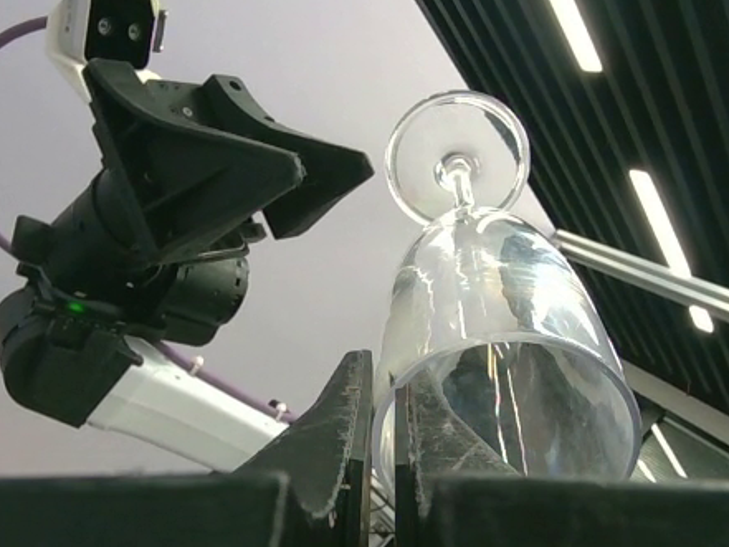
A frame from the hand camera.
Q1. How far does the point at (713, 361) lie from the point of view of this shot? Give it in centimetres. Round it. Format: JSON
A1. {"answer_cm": 359}

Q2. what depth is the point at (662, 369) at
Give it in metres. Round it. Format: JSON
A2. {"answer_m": 4.25}

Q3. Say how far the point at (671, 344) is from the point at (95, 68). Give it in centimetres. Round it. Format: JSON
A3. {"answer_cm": 408}

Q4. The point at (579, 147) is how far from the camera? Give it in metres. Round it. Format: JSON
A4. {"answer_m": 3.11}

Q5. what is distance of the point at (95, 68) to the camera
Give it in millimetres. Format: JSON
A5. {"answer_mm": 304}

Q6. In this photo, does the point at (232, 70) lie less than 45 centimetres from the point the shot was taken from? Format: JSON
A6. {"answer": false}

